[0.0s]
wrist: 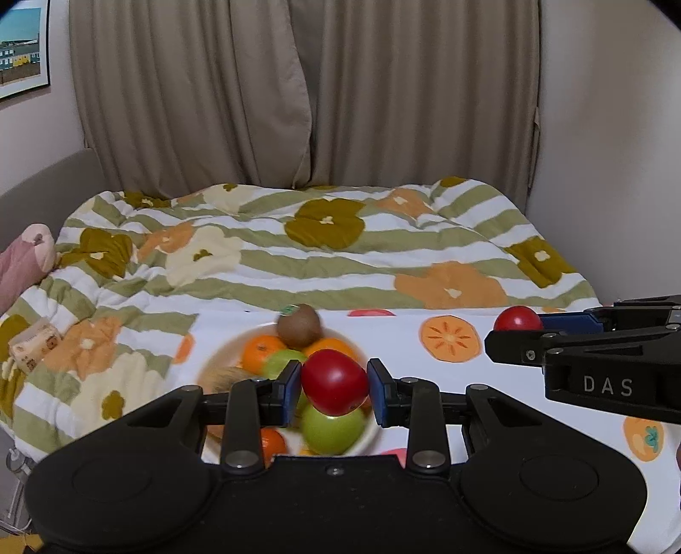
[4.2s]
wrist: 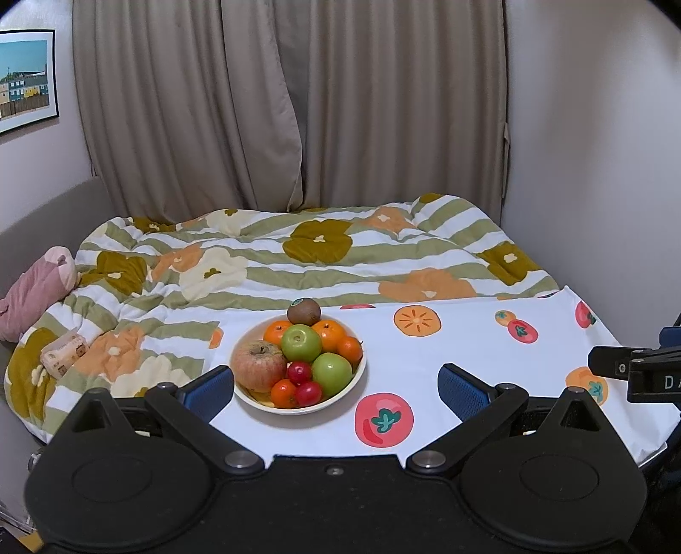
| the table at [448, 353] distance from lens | 468 millimeters |
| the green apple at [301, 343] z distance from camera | 402 millimeters |
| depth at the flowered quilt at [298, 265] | 1076 millimeters |
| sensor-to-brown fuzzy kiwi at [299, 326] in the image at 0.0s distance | 325 millimeters |
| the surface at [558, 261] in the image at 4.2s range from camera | 1072 millimeters |
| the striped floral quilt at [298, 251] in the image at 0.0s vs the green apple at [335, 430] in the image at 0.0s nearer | the green apple |
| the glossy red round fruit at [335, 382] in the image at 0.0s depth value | 134 millimeters |
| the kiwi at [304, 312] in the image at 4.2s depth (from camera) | 466 millimeters |
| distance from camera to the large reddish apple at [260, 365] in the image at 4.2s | 384 millimeters |
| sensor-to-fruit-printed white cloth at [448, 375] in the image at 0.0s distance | 347 millimeters |
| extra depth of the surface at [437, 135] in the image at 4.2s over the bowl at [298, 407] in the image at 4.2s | 944 millimeters |
